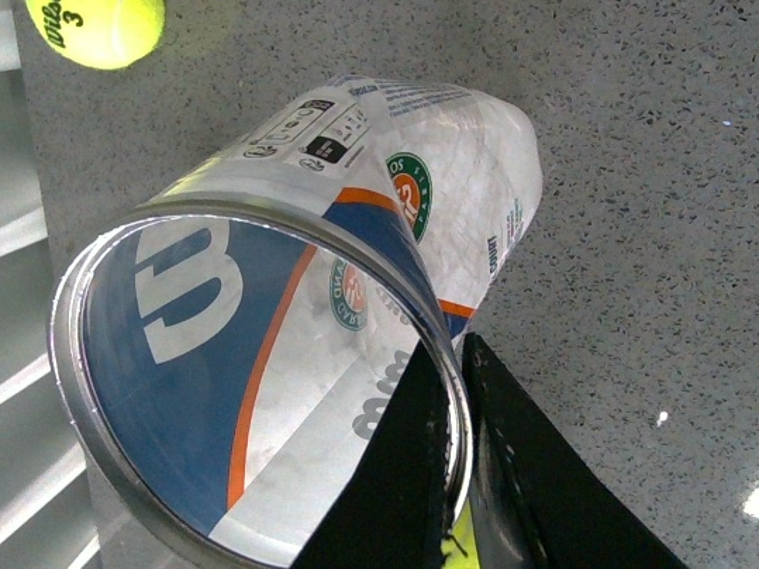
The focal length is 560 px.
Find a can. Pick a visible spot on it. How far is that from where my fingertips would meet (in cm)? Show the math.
Where the fingertips would meet: pixel (443, 358), depth ≈ 10.2 cm
Can: pixel (264, 396), depth ≈ 12.4 cm
Forward = object depth - fingertip depth = 12.4 - 10.2 = 2.2 cm
Right of the fingertips ≈ -3.8 cm
Down from the fingertips ≈ 1.3 cm
Distance = √(forward² + right² + down²) = √(2.2² + (-3.8)² + 1.3²) = 4.6 cm
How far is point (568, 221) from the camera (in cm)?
28.8
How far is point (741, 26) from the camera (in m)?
0.231
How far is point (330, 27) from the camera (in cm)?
30.3
